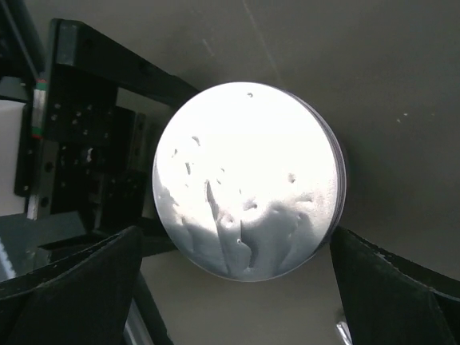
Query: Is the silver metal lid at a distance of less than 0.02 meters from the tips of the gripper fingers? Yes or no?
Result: no
